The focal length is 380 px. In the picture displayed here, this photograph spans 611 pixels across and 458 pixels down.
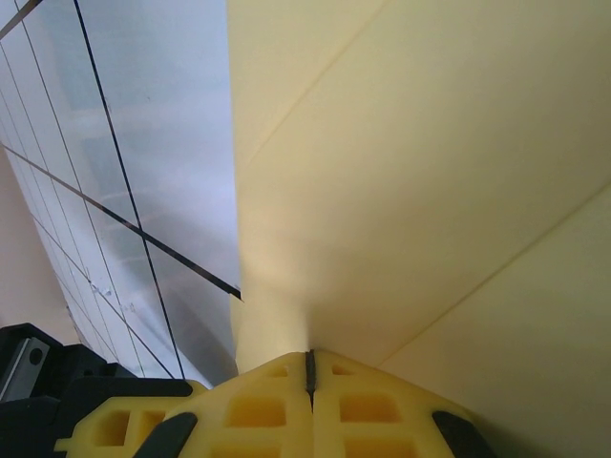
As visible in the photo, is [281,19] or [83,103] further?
[83,103]

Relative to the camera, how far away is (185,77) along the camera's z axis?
0.312 ft

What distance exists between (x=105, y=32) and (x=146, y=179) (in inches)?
1.96

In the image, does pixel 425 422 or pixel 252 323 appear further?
pixel 252 323

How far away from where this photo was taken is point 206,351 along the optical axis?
0.159 metres

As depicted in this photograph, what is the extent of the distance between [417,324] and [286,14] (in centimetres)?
5.8

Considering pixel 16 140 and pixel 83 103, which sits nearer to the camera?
pixel 83 103

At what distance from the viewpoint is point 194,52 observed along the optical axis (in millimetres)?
88

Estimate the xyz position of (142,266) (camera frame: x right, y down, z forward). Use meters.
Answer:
(-0.081, 0.017, 0.188)

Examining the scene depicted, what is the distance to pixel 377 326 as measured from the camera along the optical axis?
0.074 m

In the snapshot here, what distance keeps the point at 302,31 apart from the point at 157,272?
13.9 cm

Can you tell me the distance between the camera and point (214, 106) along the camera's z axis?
9.0cm

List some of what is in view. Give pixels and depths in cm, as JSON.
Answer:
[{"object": "paper", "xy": [430, 191], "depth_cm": 5.5}]

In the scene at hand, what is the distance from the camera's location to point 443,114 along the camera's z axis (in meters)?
0.050

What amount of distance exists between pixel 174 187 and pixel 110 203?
3.51 inches

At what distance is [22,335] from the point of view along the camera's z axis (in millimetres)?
141

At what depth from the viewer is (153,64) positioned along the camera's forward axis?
0.345 ft

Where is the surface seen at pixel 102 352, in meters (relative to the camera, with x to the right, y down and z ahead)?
(-0.264, 0.156, 0.488)
